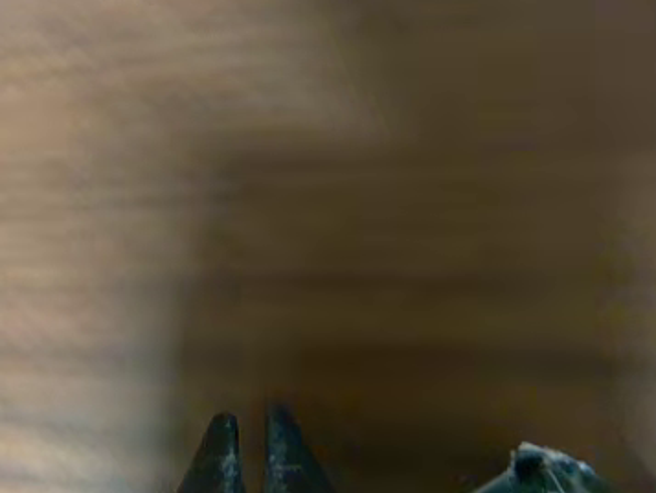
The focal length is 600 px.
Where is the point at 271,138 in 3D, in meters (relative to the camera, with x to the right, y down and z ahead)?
(-0.010, -0.019, 0.104)

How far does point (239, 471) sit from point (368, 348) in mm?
36

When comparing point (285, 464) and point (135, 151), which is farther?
point (135, 151)

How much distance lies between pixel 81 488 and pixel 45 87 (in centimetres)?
7.6

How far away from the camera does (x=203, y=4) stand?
0.10 meters

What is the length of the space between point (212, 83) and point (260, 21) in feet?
0.04

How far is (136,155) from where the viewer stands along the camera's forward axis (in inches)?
4.15

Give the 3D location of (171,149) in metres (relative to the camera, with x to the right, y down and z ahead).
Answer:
(-0.028, -0.017, 0.105)

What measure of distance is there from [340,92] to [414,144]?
0.050 ft

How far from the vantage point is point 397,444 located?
0.10 m

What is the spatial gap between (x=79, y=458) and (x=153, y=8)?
0.08 meters

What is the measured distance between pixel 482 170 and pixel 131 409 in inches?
2.89

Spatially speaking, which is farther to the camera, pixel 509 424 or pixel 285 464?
pixel 509 424

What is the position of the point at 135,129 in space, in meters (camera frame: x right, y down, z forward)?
(-0.035, -0.021, 0.105)

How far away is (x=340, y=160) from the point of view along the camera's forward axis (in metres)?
0.10

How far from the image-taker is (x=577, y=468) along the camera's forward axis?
0.10 m

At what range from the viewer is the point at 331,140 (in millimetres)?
103

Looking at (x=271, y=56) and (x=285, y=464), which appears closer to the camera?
(x=285, y=464)

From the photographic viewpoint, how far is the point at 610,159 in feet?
0.33

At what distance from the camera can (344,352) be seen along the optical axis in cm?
10.2

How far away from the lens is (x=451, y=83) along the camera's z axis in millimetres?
102
